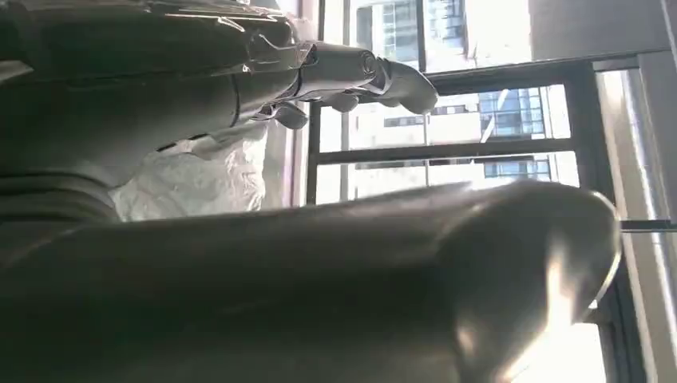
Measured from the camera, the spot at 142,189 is 0.320 metres away.
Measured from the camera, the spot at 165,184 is 0.330 metres away.
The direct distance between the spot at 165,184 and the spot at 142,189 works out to 0.020 metres.
